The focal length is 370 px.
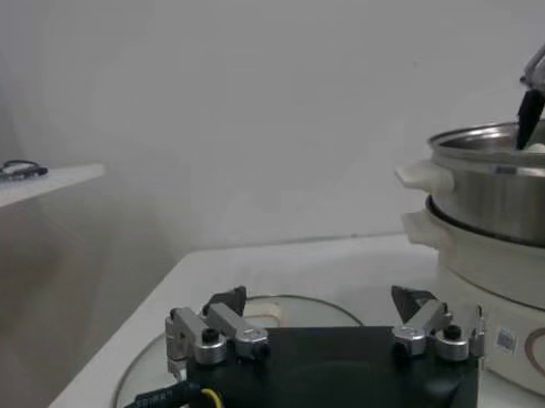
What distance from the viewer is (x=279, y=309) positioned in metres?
0.391

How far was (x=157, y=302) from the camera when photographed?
1.927 ft

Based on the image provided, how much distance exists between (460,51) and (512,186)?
46.5 cm

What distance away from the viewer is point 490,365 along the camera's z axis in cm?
32.4

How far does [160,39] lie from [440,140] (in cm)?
54.2

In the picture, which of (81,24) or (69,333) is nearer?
(81,24)

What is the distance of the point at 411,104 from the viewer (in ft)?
2.166

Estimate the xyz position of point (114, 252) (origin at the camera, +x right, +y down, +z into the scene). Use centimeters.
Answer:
(-34.3, 10.6, 82.4)

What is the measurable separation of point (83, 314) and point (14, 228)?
242 millimetres

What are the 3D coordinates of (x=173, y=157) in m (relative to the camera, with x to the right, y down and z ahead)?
(-0.197, -0.092, 0.751)

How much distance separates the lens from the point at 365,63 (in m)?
0.654

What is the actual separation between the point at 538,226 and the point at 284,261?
0.456m

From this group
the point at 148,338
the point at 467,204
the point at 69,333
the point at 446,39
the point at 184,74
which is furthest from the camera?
the point at 69,333

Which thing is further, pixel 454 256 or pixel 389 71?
pixel 389 71

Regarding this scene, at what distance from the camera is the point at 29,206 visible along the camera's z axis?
824 millimetres

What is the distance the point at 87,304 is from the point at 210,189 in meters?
0.415

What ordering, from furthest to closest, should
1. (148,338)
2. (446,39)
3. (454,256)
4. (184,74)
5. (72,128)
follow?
(72,128) > (184,74) > (446,39) > (148,338) > (454,256)

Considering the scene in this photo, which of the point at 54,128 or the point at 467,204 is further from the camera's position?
the point at 54,128

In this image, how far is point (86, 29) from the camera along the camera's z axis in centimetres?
71.2

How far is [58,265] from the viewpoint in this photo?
85.3 cm

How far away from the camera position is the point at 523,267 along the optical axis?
0.278 metres

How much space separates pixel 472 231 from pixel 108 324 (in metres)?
0.837

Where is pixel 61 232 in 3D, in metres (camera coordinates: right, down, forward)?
(-0.459, 0.062, 0.830)
